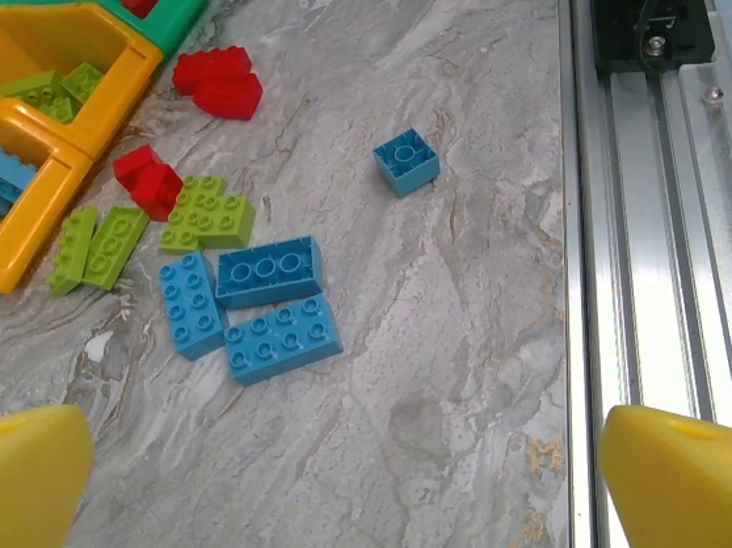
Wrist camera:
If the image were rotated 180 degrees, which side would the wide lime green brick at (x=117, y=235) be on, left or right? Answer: right
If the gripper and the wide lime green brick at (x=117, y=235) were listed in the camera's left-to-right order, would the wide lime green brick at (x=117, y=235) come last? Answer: no
